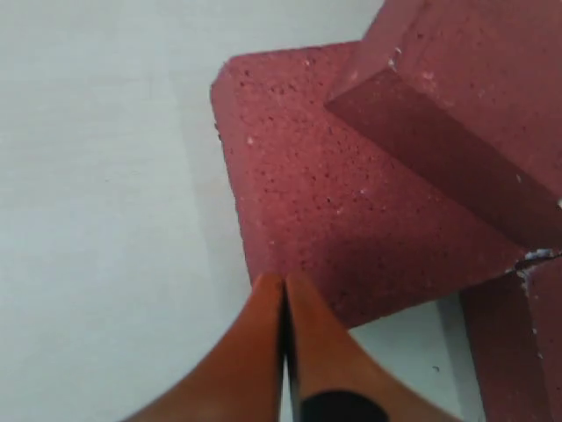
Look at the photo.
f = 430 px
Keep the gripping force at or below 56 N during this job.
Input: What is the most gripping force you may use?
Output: I may use at most 56 N of gripping force.
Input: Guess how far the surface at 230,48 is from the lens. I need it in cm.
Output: 22.2 centimeters
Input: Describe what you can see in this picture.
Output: Several dark red, brick-like blocks lie on a pale surface, one resting on top of another, with an orange-brown gripper part pointing in from the bottom edge.
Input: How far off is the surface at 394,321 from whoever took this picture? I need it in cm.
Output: 23.6 centimeters
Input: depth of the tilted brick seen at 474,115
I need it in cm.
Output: 14.8 centimeters
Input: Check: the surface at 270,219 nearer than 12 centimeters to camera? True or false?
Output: false
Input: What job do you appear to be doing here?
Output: Picking up or stacking red blocks
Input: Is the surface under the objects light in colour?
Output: Yes, the surface is a pale whitish colour.
